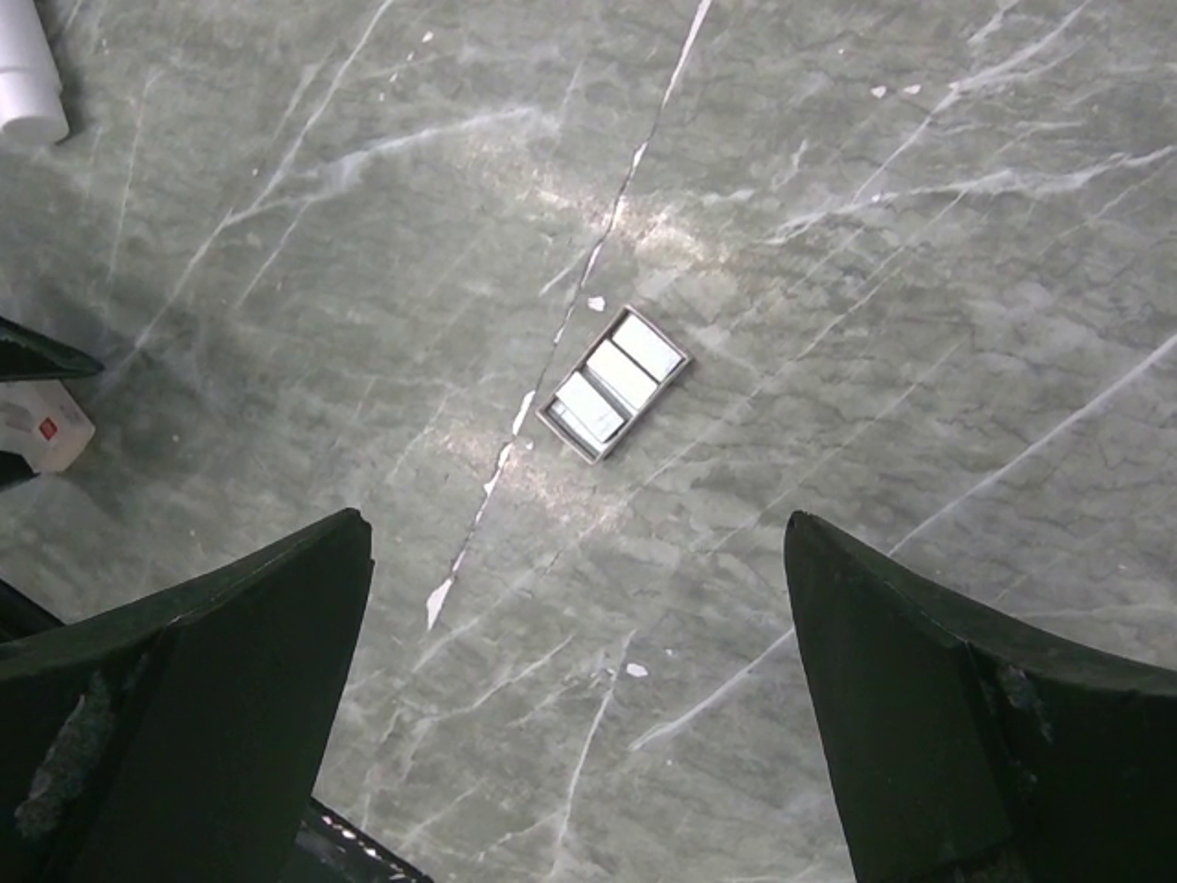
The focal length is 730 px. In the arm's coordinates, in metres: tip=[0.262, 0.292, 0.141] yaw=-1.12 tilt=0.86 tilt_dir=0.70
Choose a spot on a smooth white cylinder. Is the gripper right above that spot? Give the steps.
Smooth white cylinder: pixel (30, 83)
Going straight down, the gripper lands at: (688, 470)
Gap right in the image ≈ -0.283 m
Gap up in the image ≈ 0.164 m
Image right, in the arm's axes = (cos(yaw), sin(yaw)) = (cos(-1.12), sin(-1.12)) = (0.436, -0.900)
Image up, in the arm's axes = (-sin(yaw), cos(yaw)) = (0.900, 0.436)
Move = gap right × image right + gap up × image up = -0.283 × (0.436, -0.900) + 0.164 × (0.900, 0.436) = (0.024, 0.326) m
New position = tip + move = (0.262, 0.292) + (0.024, 0.326) = (0.286, 0.618) m
Length of the move = √(0.024² + 0.326²) = 0.327 m
Lined up (within 0.02 m)? 0.327 ≥ 0.02, so no
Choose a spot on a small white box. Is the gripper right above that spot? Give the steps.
Small white box: pixel (46, 427)
Going straight down, the gripper lands at: (688, 470)
Gap right in the image ≈ -0.293 m
Gap up in the image ≈ 0.014 m
Image right, in the arm's axes = (cos(yaw), sin(yaw)) = (cos(-1.12), sin(-1.12)) = (0.436, -0.900)
Image up, in the arm's axes = (-sin(yaw), cos(yaw)) = (0.900, 0.436)
Move = gap right × image right + gap up × image up = -0.293 × (0.436, -0.900) + 0.014 × (0.900, 0.436) = (-0.115, 0.270) m
New position = tip + move = (0.262, 0.292) + (-0.115, 0.270) = (0.147, 0.562) m
Length of the move = √((-0.115)² + 0.270²) = 0.293 m
Lined up (within 0.02 m)? 0.293 ≥ 0.02, so no
